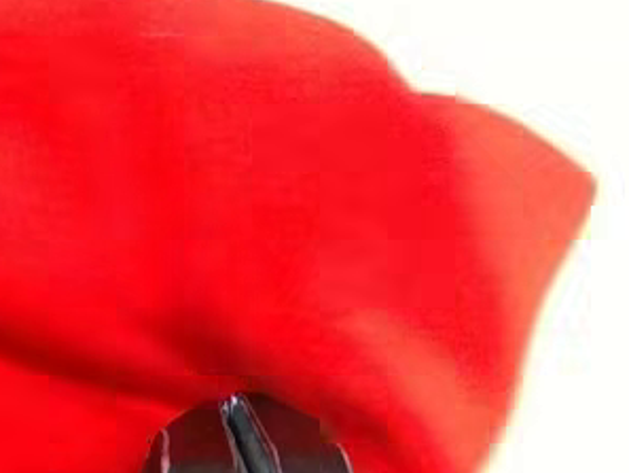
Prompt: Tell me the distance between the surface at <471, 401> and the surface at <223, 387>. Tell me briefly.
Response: I get 28 mm.

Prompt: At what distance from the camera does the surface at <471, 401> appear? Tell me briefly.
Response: Close to 95 mm.

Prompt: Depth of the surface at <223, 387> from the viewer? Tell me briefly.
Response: 90 mm or so.

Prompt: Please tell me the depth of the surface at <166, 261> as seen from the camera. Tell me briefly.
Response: It's 95 mm away.

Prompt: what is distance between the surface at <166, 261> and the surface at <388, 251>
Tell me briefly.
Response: Best guess: 25 mm.

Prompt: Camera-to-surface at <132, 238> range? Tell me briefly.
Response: The surface at <132, 238> sits about 96 mm away.

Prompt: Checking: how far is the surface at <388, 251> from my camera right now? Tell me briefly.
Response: Depth: 96 mm.

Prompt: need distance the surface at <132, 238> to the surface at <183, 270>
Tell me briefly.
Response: I get 7 mm.

